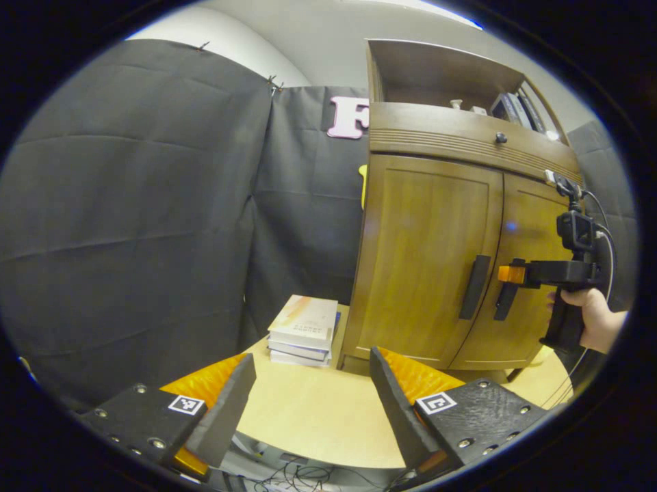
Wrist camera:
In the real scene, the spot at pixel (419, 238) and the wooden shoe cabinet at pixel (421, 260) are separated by 0.05 m, point to point.
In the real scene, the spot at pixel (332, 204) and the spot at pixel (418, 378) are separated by 0.99 m, point to point.
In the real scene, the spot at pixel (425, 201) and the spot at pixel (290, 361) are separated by 0.60 m, point to point.
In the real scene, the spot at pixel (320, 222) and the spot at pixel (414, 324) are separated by 0.71 m, point to point.
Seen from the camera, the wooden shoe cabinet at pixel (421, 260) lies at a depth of 0.43 m.
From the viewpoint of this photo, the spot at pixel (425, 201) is 0.41 m away.
